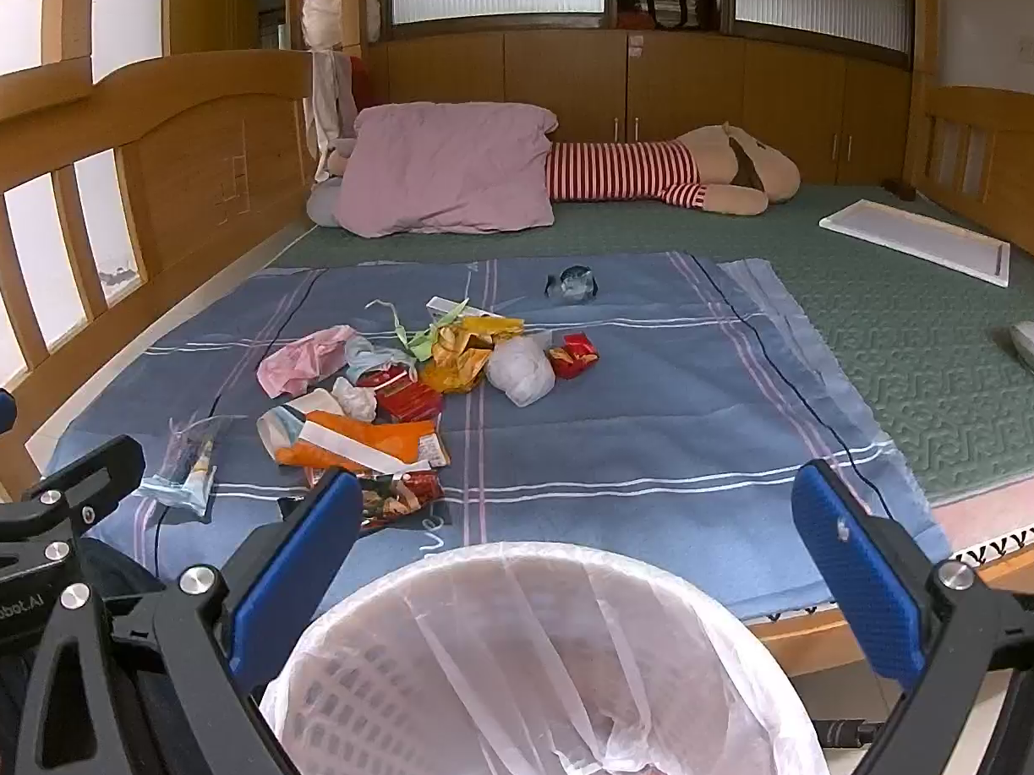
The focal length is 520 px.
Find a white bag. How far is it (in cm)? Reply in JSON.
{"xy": [518, 368], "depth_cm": 54.0}
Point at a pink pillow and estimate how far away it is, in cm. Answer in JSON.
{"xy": [429, 166], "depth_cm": 111.6}
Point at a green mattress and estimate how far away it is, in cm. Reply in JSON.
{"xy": [917, 334], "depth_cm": 68.5}
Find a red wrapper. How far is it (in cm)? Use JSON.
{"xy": [579, 353], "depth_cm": 59.7}
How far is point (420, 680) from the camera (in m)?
0.275
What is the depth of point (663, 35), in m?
1.447
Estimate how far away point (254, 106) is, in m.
0.901
